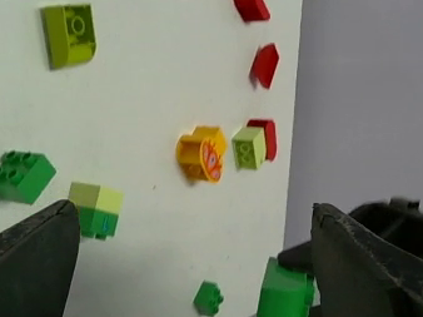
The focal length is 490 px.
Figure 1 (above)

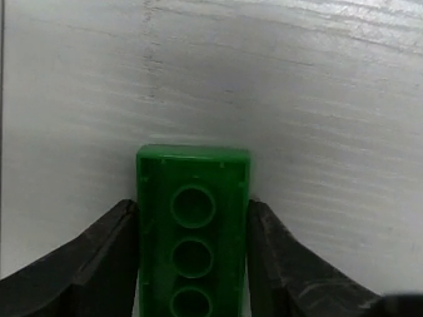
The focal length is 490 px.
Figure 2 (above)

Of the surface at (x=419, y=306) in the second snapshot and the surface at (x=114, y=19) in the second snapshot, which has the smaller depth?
The surface at (x=419, y=306) in the second snapshot.
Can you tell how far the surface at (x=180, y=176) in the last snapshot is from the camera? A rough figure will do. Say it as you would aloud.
Thirteen centimetres.
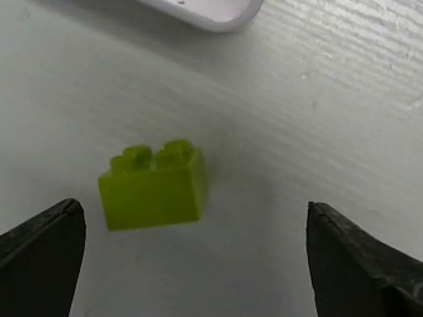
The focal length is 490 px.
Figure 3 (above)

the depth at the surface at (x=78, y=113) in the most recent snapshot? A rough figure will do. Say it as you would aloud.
Nineteen centimetres.
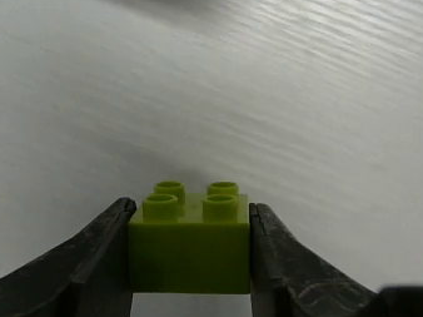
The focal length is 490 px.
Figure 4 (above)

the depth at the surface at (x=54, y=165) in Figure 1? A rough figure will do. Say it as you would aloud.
Thirty-nine centimetres.
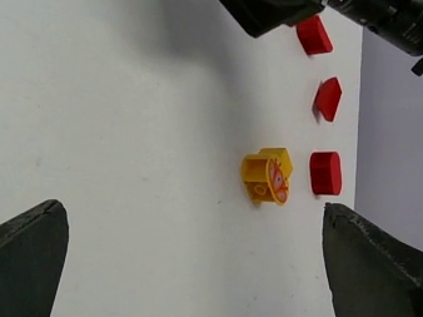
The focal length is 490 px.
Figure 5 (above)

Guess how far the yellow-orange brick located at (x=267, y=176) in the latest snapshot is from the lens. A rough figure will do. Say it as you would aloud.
Fifty-two centimetres.
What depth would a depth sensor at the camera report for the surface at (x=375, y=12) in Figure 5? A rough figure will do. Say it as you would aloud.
Thirty-nine centimetres.
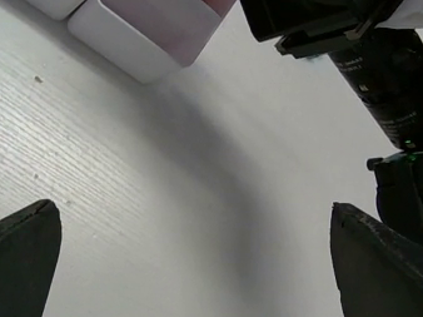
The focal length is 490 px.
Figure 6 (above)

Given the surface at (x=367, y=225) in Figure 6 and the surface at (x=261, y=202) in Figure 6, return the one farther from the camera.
The surface at (x=261, y=202) in Figure 6.
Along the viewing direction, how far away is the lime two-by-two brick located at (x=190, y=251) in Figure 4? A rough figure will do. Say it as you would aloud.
Thirteen centimetres.
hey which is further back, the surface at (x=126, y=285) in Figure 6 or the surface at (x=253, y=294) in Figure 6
The surface at (x=253, y=294) in Figure 6.
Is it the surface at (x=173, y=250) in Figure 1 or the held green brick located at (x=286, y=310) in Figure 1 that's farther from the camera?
The surface at (x=173, y=250) in Figure 1.
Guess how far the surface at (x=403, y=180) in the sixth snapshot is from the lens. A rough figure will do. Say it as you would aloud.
Thirty-four centimetres.
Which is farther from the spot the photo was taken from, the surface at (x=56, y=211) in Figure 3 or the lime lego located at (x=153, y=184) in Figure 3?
The lime lego located at (x=153, y=184) in Figure 3.
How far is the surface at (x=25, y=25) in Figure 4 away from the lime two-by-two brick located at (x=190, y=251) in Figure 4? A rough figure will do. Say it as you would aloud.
Ten centimetres.
